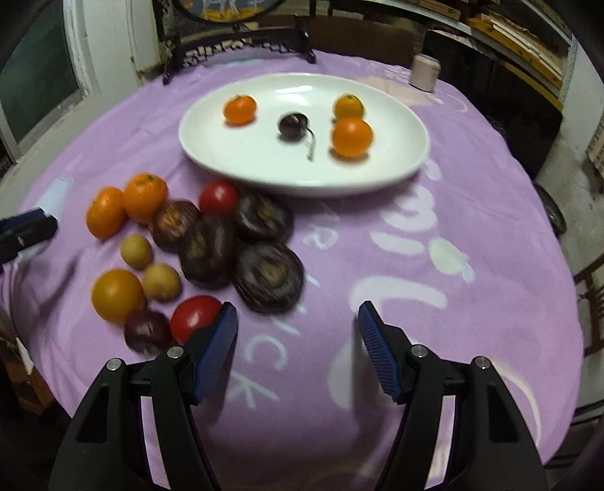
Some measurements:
Q1. Quick one: depth of the spot at pixel <422, 249>? Tell me briefly.
A1. Roughly 15 cm.

Q2. Report the depth value at the spot at pixel <375, 132>. Tell me briefly.
A2. I'd say 23 cm.

Q3. The spot at pixel <130, 295> closer than the small pale cup at <425, 71>?
A3. Yep

Q4. farther from camera: the spot at pixel <248, 351> or the white oval plate at <234, 158>? Tell me briefly.
A4. That's the white oval plate at <234, 158>.

